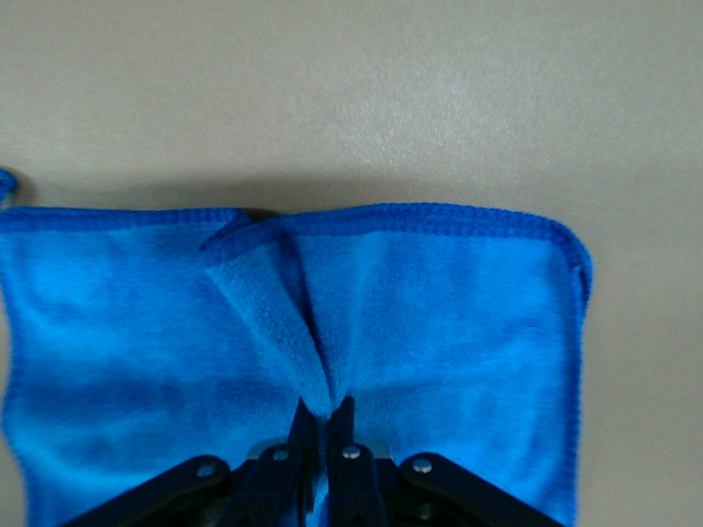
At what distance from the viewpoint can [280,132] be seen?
149 millimetres

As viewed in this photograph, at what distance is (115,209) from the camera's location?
15.5 centimetres

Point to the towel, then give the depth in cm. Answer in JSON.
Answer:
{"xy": [330, 329], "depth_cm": 15.1}

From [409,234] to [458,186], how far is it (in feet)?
0.085

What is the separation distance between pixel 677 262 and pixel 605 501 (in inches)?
4.21

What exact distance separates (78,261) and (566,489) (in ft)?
0.684

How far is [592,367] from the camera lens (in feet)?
0.554

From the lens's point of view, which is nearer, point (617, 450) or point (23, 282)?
point (23, 282)

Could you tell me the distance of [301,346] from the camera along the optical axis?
0.146 meters

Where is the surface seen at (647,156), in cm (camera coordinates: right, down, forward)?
(10.6, -3.9, 15.2)

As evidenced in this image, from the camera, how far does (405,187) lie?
0.504 feet

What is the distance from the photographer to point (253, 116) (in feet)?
0.486

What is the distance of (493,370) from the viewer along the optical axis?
162 mm

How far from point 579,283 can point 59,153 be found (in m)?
0.194

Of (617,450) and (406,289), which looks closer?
(406,289)

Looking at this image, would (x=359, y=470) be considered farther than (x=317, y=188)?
No

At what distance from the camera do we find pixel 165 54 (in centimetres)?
14.3

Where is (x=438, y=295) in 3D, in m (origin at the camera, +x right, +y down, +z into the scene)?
(0.031, 0.011, 0.155)
